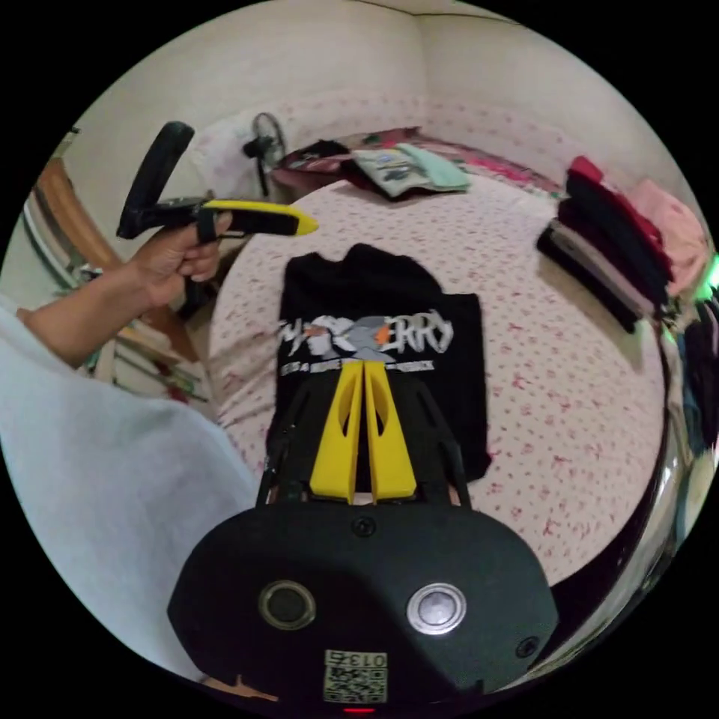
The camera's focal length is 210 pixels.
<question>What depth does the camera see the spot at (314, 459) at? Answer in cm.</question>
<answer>6.8 centimetres</answer>
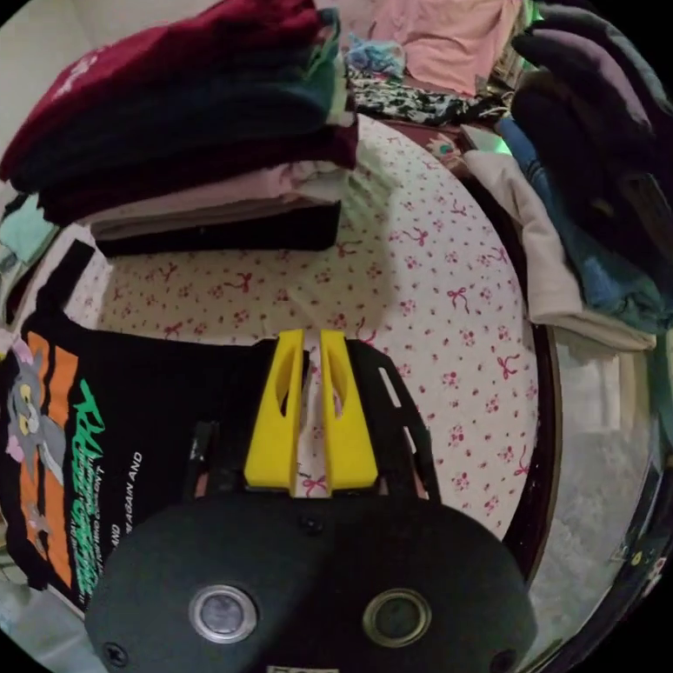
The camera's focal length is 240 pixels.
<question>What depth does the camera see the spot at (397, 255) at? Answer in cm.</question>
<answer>25.0 centimetres</answer>
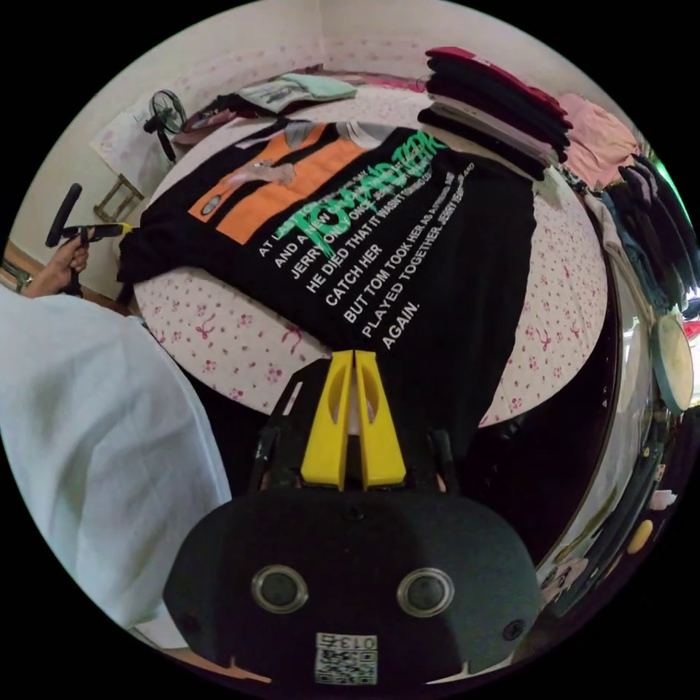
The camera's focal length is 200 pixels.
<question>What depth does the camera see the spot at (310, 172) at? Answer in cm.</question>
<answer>21.2 centimetres</answer>
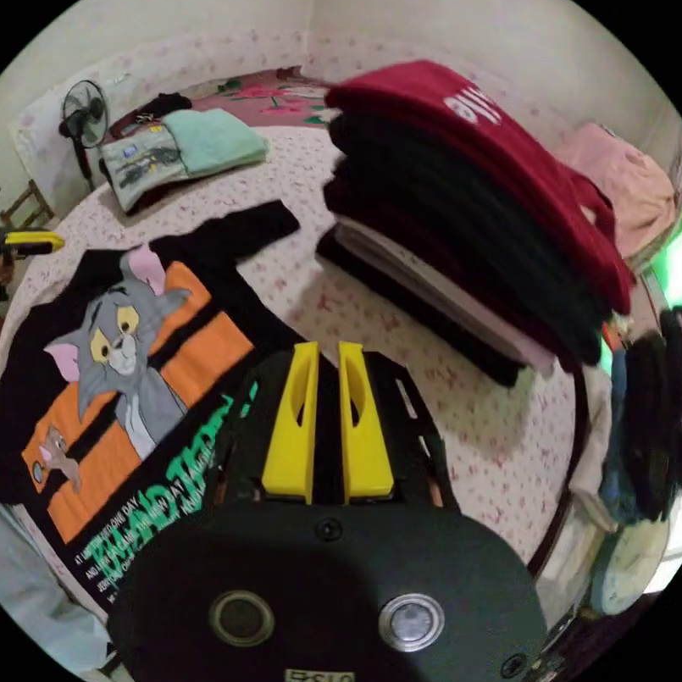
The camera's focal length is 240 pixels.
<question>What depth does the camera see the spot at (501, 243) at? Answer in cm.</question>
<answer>15.3 centimetres</answer>
